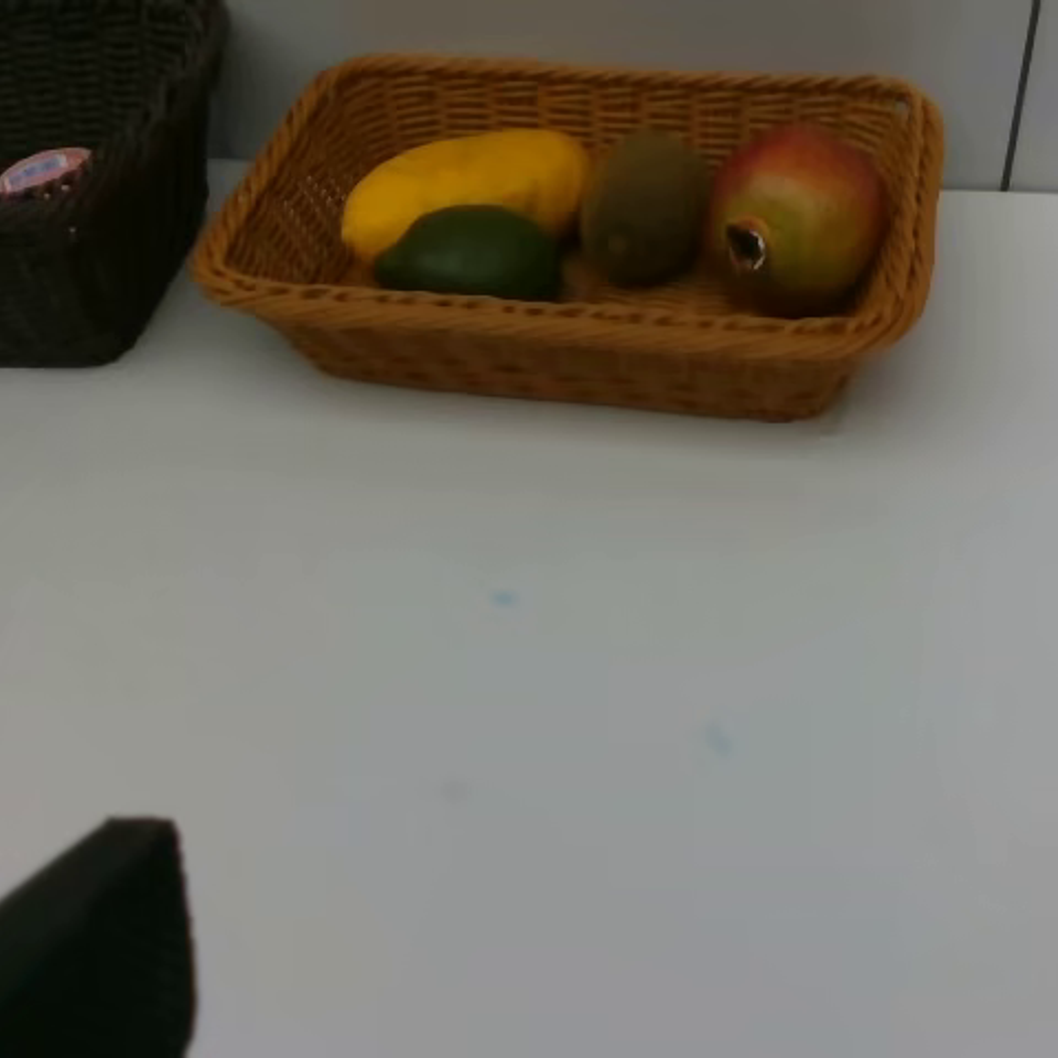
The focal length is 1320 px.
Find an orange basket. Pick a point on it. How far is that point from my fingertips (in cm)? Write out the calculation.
Where the fingertips would meet: pixel (654, 878), depth ≈ 12.0 cm
Orange basket: pixel (563, 366), depth ≈ 54.7 cm
Ahead = object depth - fingertip depth = 54.7 - 12.0 = 42.7 cm
Right of the fingertips ≈ -2.1 cm
Down from the fingertips ≈ -10.1 cm
Straight-line distance = √(ahead² + right² + down²) = √(42.7² + (-2.1)² + (-10.1)²) = 43.9 cm
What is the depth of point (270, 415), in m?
0.587
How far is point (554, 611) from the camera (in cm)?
49.6
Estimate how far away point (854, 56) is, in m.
0.647
